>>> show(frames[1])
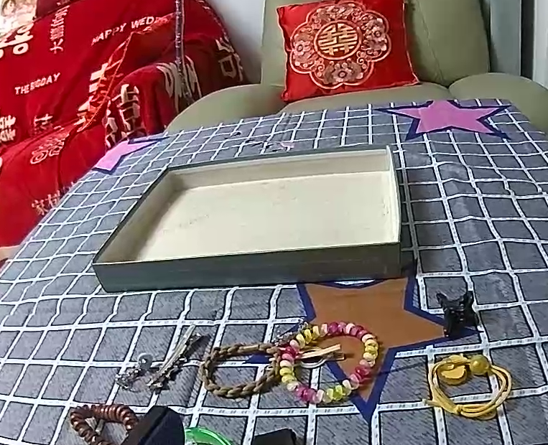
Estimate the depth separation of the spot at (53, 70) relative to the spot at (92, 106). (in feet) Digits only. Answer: 1.3
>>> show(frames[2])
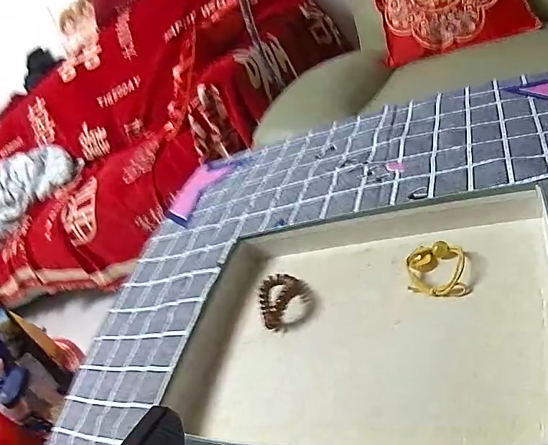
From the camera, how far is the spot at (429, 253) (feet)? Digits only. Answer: 1.1
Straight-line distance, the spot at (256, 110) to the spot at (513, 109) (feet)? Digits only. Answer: 2.5
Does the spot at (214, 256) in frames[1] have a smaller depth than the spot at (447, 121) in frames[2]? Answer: yes
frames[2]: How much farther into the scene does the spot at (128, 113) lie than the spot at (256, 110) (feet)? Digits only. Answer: 2.6
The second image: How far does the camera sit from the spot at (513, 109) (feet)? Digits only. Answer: 1.5
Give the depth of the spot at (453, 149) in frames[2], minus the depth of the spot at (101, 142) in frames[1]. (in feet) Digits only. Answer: -2.9
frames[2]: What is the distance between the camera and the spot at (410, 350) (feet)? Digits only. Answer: 0.9
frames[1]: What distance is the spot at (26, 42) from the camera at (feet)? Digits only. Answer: 5.9
